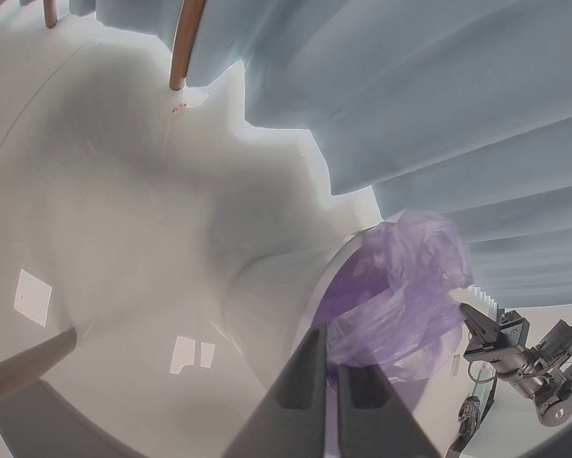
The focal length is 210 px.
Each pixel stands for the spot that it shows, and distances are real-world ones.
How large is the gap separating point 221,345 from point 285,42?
1.409ft

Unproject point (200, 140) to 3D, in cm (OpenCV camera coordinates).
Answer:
(-14.7, -14.5, 33.4)

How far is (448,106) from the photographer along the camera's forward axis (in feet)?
0.63

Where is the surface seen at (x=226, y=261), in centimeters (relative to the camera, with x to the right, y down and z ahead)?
(-9.4, 5.2, 33.6)

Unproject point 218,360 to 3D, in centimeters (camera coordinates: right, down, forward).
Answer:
(-11.1, 20.4, 30.4)

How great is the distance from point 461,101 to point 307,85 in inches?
8.26

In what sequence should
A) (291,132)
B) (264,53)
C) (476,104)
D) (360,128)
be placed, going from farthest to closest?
(291,132) > (360,128) > (264,53) > (476,104)

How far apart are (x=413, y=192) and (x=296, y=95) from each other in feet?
1.00

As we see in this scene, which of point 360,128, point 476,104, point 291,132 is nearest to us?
point 476,104

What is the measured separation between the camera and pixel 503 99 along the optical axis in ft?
0.44

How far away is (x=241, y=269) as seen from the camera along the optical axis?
0.35 metres

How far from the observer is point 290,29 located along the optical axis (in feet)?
0.64

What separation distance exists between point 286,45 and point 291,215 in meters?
0.28

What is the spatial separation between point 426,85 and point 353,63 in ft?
0.34

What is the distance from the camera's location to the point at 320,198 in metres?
0.45

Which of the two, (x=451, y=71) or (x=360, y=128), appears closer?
(x=451, y=71)

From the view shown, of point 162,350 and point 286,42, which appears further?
point 162,350

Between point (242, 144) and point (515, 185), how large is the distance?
493 mm

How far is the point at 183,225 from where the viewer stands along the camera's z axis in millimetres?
308

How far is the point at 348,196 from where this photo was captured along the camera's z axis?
19.65 inches

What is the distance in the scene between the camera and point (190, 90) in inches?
12.95

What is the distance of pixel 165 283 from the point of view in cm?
28.5
